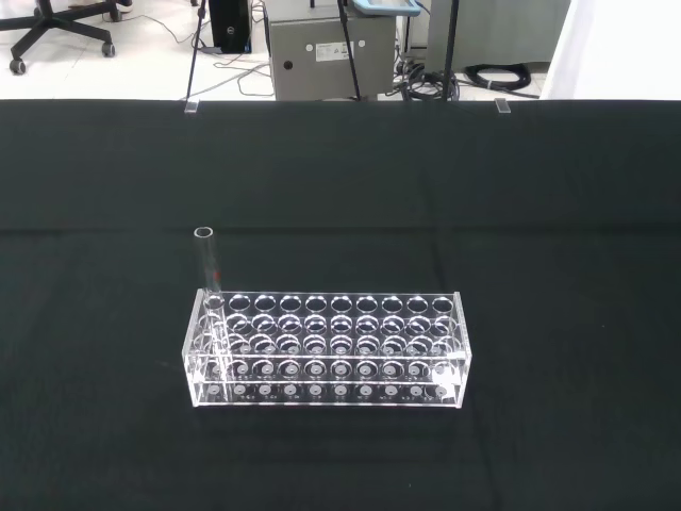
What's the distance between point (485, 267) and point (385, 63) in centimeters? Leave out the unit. 162
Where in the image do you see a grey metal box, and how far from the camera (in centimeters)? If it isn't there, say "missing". (329, 48), 215cm
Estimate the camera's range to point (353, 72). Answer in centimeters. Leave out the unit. 219
